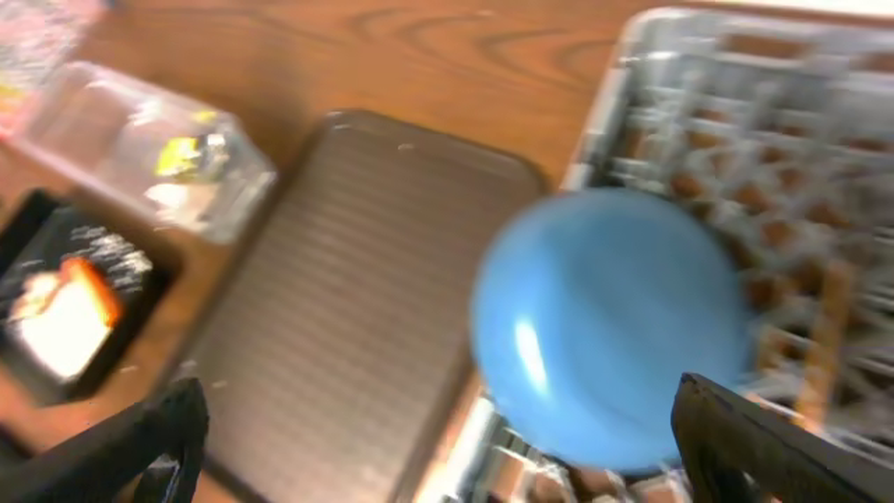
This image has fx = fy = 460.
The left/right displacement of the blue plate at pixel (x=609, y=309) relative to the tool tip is 101 millimetres to the right.
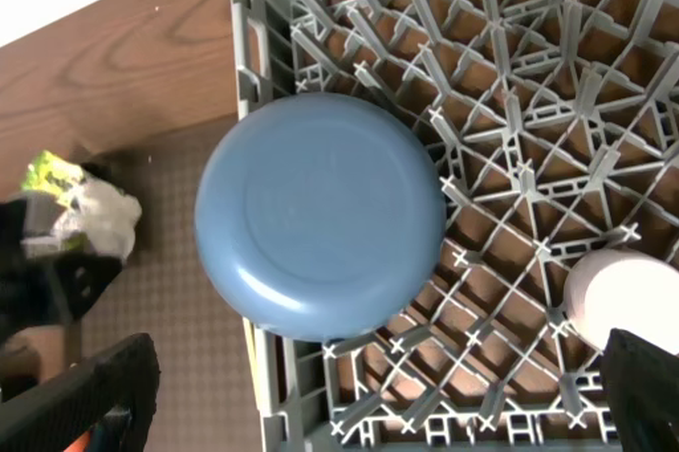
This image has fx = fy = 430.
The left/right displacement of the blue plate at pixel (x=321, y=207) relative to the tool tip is 45 millimetres to the left.
